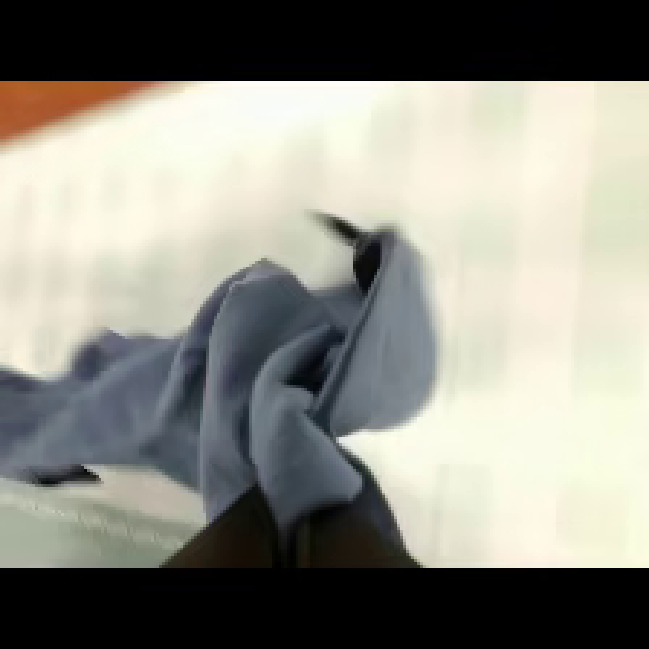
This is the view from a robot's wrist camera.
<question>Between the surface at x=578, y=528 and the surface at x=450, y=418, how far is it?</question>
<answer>0.099 m or so.</answer>
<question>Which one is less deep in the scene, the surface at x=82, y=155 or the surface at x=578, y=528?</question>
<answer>The surface at x=578, y=528, by the look of it.</answer>
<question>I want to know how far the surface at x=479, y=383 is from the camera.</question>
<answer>About 0.426 m from the camera.</answer>
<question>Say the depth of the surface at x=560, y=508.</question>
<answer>Estimated at 0.393 m.</answer>
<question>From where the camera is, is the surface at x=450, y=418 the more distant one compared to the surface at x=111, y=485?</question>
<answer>No.</answer>
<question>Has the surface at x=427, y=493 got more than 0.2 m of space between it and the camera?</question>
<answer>Yes.</answer>
